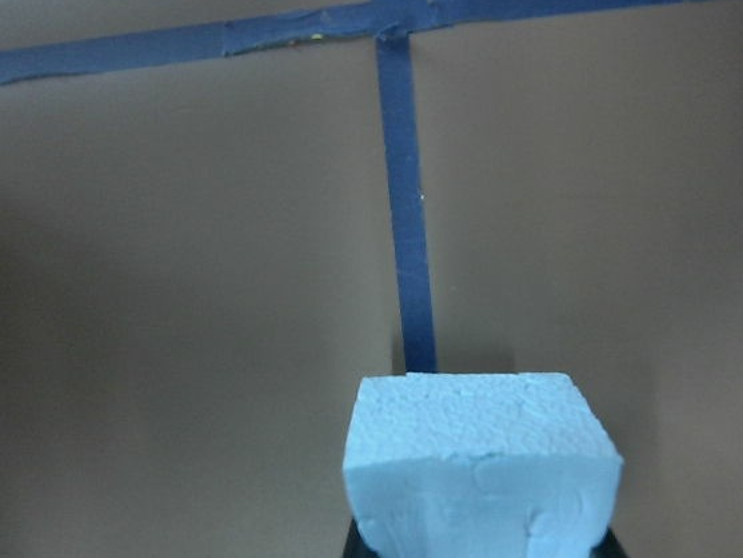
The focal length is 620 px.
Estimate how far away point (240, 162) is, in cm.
18.8
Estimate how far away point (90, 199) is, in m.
0.193
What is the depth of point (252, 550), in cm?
21.3
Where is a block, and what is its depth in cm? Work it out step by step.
Position in the image: (482, 477)
Edges: (351, 505), (612, 505)
Size in pixels = 612 - 351 = 261 px
Physical size: about 5.3 cm
Distance = focal length * physical size / size in pixels = 620 * 5.3 / 261 = 12.6 cm
